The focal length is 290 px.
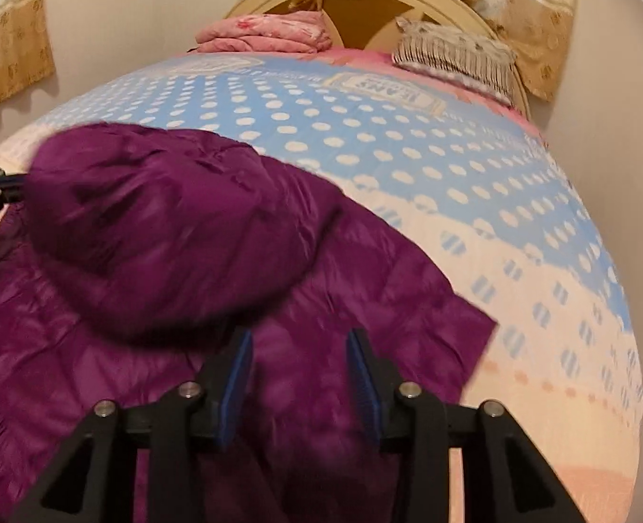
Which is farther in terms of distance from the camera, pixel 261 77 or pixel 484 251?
pixel 261 77

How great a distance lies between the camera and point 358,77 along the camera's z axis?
0.691 meters

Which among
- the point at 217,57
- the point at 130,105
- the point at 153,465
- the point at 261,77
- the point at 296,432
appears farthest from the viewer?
the point at 217,57

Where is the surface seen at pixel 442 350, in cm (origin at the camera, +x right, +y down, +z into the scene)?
(6.9, 4.9, 14.8)

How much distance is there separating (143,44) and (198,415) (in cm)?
237.8

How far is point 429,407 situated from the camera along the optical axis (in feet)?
0.223

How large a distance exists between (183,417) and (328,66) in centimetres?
98.6

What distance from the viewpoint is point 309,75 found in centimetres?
64.4

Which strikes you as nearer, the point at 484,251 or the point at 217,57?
the point at 484,251

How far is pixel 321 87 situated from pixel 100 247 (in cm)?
59.6

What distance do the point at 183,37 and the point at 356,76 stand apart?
1695 mm

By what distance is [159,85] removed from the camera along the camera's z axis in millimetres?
569

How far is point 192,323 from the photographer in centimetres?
13.5

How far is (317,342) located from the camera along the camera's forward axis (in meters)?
0.150

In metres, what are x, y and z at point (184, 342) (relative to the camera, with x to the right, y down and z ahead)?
(-0.071, 0.043, 0.138)

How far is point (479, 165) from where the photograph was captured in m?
0.386

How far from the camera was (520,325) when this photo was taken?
19.3 centimetres

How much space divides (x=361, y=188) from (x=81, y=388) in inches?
11.39

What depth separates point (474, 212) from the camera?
29.1 cm

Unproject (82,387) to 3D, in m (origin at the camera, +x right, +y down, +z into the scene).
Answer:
(-0.132, 0.072, 0.110)

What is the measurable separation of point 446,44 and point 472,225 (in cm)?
117.0

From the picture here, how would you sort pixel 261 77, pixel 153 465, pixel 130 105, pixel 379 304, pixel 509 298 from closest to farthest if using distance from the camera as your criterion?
pixel 153 465 → pixel 379 304 → pixel 509 298 → pixel 130 105 → pixel 261 77

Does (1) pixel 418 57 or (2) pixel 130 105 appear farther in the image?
(1) pixel 418 57
